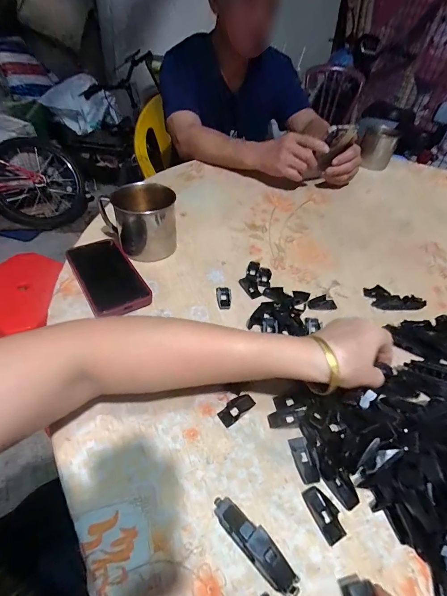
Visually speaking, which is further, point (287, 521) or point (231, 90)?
point (231, 90)

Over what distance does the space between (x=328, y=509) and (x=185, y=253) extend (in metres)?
0.39

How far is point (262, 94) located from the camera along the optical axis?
1.11m

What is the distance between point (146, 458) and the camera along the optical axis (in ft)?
0.96

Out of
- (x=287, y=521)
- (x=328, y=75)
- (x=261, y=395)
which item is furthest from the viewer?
(x=328, y=75)

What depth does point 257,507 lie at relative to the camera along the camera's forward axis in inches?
10.76

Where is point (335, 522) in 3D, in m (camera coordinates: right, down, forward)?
(0.097, 0.195, 0.269)

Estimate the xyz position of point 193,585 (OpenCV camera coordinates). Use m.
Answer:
(-0.022, 0.218, 0.234)

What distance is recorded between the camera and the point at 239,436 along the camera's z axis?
12.41 inches

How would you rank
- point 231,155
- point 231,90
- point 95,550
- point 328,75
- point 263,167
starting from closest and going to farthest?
point 95,550 < point 263,167 < point 231,155 < point 231,90 < point 328,75

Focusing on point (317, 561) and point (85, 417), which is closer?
point (317, 561)

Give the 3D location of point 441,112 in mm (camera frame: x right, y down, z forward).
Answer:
(1203, -1023, 1705)

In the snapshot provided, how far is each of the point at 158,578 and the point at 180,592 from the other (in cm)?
1.9

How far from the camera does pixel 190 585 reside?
0.23 metres

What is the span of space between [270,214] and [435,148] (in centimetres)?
211.6

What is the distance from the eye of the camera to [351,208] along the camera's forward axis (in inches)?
26.77

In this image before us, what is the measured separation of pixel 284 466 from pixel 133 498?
141mm

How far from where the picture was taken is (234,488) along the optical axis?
28.2 centimetres

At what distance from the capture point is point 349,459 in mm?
299

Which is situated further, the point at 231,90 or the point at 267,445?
the point at 231,90

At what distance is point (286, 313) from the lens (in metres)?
0.43

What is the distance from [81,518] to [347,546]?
0.731ft

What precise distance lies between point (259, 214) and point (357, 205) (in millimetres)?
234
